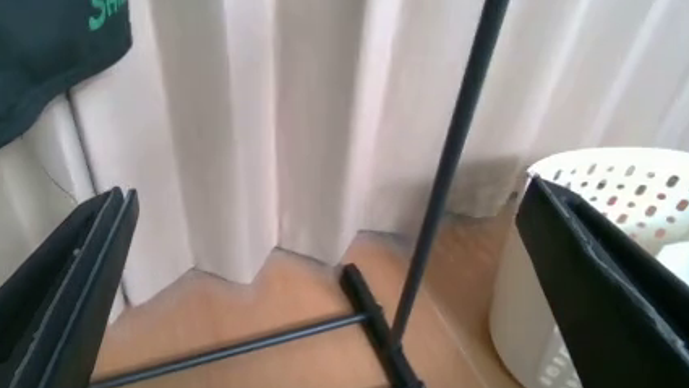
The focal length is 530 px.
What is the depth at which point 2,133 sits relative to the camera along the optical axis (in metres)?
0.40

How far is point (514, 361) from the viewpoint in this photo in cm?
92.4

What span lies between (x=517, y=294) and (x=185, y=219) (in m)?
0.57

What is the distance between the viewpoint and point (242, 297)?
101.7 centimetres

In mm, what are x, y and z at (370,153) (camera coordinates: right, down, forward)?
(46, -77, 1032)

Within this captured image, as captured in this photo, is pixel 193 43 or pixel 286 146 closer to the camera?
pixel 193 43

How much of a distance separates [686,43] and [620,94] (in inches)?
5.52

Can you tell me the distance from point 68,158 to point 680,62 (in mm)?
1161

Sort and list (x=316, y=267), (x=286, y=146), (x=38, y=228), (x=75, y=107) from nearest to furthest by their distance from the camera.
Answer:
(x=75, y=107) < (x=38, y=228) < (x=286, y=146) < (x=316, y=267)

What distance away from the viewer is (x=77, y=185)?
27.73 inches

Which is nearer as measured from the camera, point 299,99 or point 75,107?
point 75,107

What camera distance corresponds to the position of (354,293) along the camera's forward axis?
1037mm

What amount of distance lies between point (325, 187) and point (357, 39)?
27.9cm

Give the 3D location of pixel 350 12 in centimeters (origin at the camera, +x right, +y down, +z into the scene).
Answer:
(0.6, -25.0, 75.4)

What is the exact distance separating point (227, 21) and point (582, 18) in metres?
0.63

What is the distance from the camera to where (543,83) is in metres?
1.02

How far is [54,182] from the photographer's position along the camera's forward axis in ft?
2.31

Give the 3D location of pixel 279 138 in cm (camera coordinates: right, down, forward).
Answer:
(-11.4, -9.5, 91.9)

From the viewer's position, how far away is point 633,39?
1.06m

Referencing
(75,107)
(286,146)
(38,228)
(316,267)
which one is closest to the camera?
(75,107)

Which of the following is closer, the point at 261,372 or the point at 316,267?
the point at 261,372

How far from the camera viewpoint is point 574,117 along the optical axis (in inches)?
45.70

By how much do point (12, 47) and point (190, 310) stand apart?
0.68m
